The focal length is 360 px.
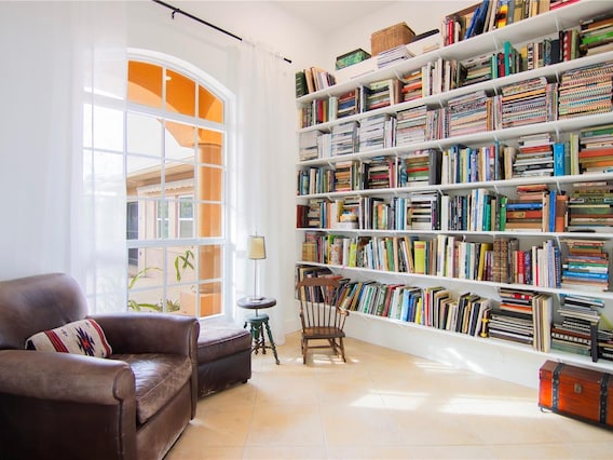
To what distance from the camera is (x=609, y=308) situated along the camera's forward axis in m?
2.50

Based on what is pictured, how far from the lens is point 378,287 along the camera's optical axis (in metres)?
3.50

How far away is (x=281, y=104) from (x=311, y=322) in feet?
8.06

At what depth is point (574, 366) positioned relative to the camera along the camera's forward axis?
245cm

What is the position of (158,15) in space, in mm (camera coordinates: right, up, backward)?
(-1227, 1770, -2916)

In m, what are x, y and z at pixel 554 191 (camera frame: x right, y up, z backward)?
(1.72, 0.27, -2.55)

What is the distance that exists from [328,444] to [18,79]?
290 centimetres

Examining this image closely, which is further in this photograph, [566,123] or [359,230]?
[359,230]

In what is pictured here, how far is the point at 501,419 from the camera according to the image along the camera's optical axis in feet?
7.56

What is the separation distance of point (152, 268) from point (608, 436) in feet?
11.0

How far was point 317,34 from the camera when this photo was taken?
431cm

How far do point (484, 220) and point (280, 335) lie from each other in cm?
217

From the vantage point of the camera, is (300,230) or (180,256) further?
(300,230)

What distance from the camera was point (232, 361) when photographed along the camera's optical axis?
2618 millimetres

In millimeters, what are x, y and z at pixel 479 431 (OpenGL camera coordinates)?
(1027, -1195, -2159)

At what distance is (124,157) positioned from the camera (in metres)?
2.64

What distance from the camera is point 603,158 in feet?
7.86

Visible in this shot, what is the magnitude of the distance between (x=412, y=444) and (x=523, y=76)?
2606 mm

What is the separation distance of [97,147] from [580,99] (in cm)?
329

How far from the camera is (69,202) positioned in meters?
2.36

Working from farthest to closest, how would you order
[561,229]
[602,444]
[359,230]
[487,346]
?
[359,230]
[487,346]
[561,229]
[602,444]

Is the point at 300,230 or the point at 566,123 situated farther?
the point at 300,230

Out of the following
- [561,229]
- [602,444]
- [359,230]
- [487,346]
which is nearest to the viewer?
[602,444]
